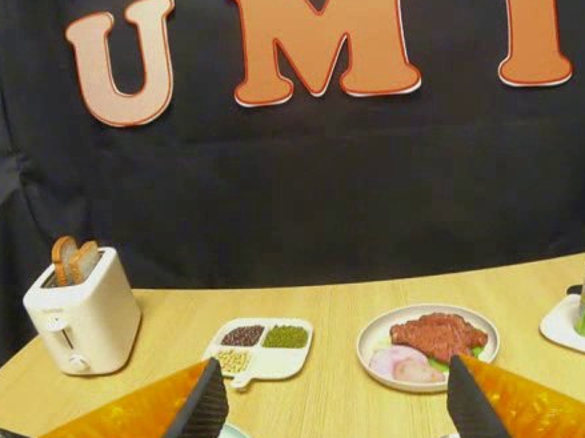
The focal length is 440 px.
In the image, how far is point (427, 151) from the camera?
80.1 cm

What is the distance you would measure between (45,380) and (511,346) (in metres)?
0.724

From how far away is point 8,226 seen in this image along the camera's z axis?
1030 millimetres

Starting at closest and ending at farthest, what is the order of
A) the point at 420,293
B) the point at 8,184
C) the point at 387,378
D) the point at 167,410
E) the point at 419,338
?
the point at 167,410 → the point at 387,378 → the point at 419,338 → the point at 420,293 → the point at 8,184

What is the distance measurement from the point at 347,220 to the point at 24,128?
890 mm

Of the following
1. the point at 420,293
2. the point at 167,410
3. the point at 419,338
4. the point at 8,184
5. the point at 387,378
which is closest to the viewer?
the point at 167,410

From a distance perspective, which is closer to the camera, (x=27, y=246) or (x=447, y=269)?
(x=447, y=269)

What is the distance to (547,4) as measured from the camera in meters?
0.636

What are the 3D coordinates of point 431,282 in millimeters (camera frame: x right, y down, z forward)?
(266, 147, 814)

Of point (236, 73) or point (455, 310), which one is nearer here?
point (455, 310)

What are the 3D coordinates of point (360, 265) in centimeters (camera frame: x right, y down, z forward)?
(14.4, 11.6, 92.4)

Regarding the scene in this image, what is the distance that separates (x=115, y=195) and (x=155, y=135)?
0.216m

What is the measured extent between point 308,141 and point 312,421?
1.921 ft

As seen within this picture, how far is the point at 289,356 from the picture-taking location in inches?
24.44

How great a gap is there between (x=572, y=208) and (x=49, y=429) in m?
1.033

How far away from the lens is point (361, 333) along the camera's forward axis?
2.050 feet

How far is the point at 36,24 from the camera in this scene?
88.0cm

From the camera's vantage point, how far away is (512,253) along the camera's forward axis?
0.838 m

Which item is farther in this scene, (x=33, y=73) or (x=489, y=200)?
(x=33, y=73)

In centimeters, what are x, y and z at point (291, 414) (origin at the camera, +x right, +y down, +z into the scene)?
(-0.8, 28.6, 50.5)

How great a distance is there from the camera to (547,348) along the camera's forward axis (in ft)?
1.721

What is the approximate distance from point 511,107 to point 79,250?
2.744ft

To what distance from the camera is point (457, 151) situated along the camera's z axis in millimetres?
788
